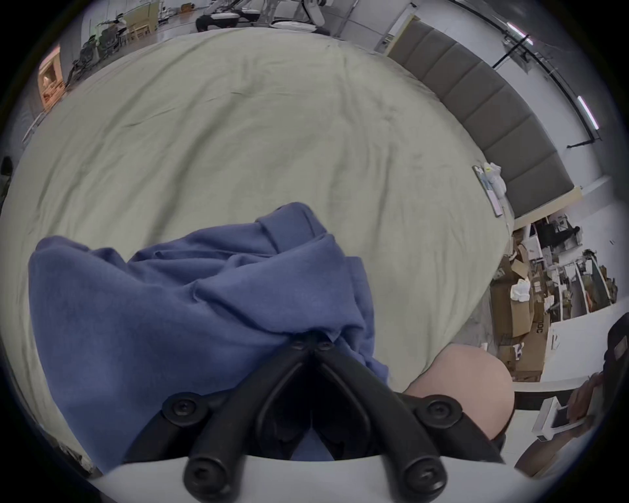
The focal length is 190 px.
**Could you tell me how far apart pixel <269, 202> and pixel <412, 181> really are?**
Best guess: 19.1 cm.

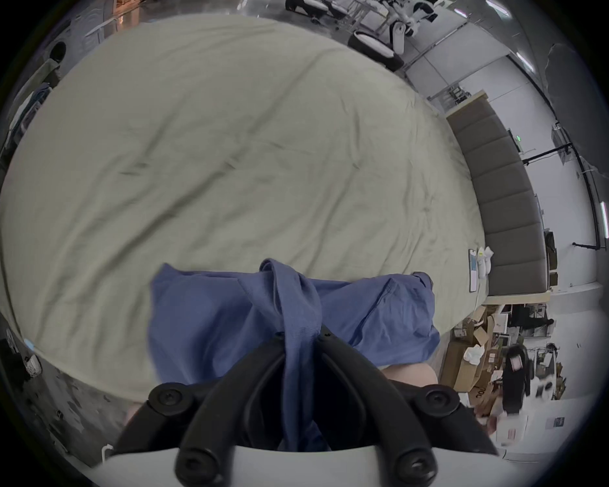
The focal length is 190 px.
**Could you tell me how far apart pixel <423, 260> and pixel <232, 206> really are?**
Best guess: 39.6 cm.

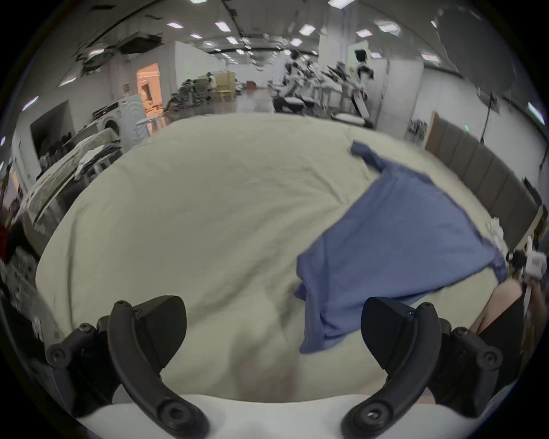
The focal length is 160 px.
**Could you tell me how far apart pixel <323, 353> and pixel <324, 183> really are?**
Best guess: 27.8 cm.

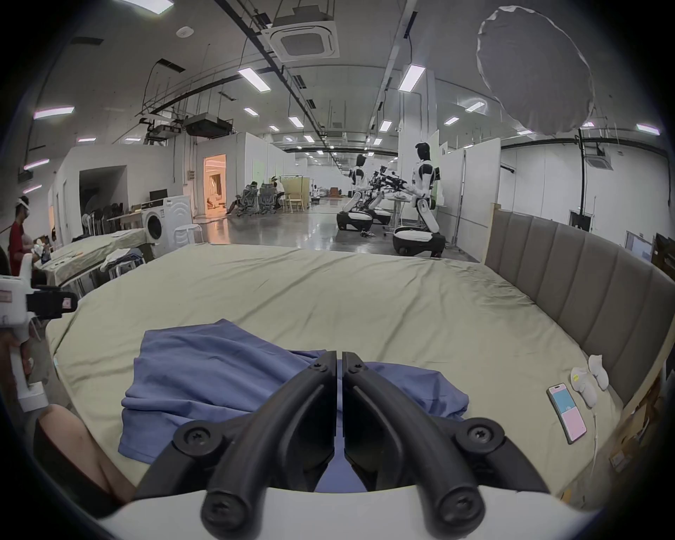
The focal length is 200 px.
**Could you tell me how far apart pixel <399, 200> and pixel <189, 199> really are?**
Best guess: 371.2 cm.

